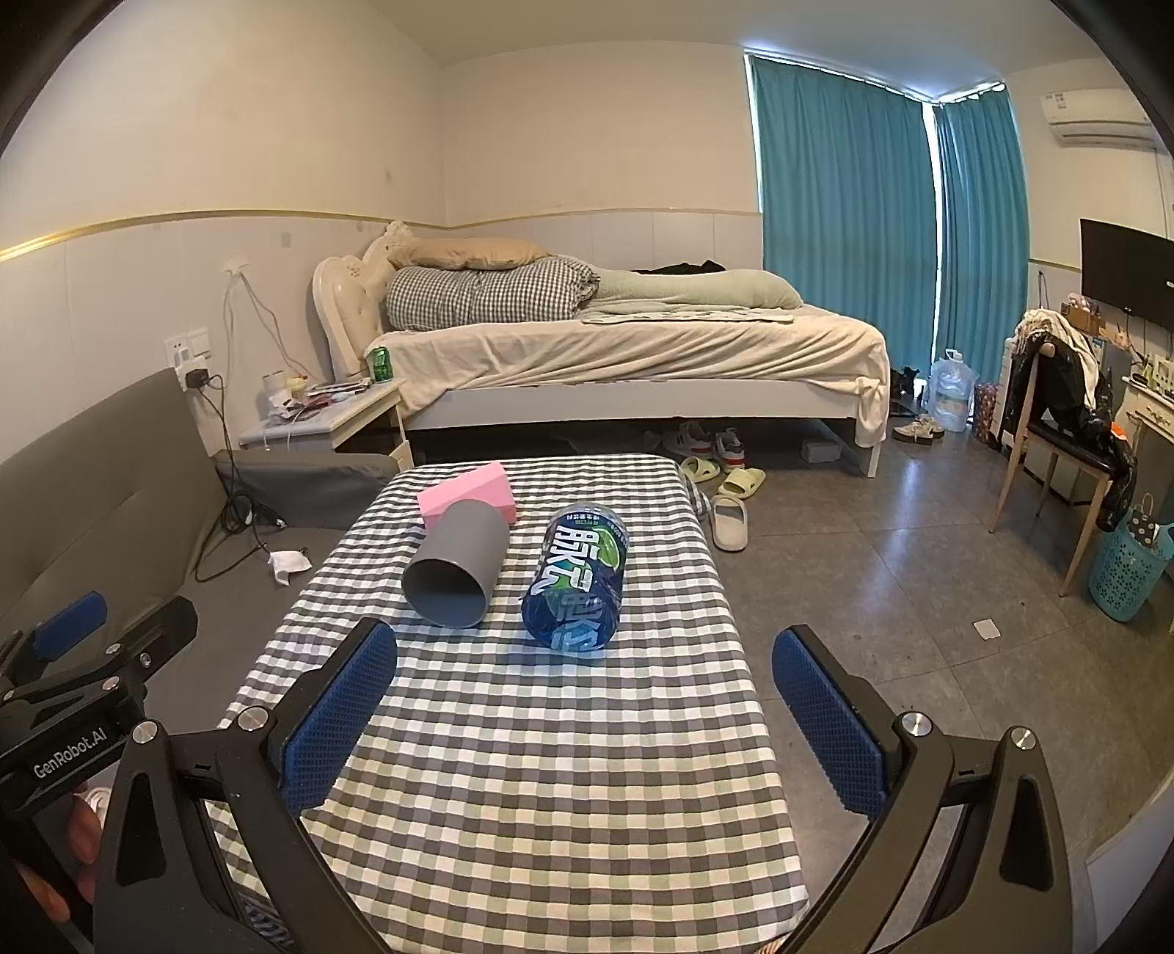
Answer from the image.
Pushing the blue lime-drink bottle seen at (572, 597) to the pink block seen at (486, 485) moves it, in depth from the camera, farther
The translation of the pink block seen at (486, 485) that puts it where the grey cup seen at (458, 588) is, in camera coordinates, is 1 cm to the left, 9 cm down and 8 cm back.
